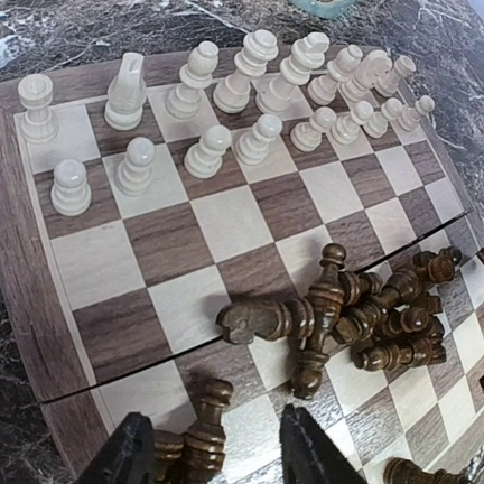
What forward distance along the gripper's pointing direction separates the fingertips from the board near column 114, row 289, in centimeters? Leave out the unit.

5.9

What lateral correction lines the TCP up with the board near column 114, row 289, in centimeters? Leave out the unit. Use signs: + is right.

-3.9

